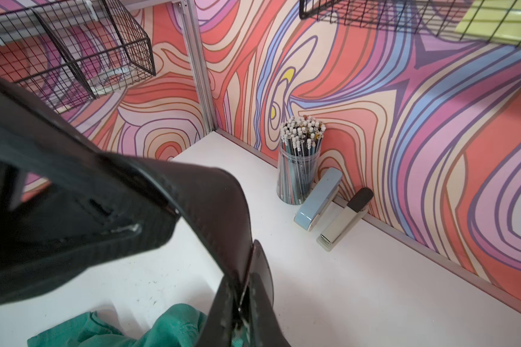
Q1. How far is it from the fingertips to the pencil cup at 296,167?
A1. around 34.8 centimeters

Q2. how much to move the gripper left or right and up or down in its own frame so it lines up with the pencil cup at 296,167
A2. 10.7 centimeters to the right and 9.5 centimeters down

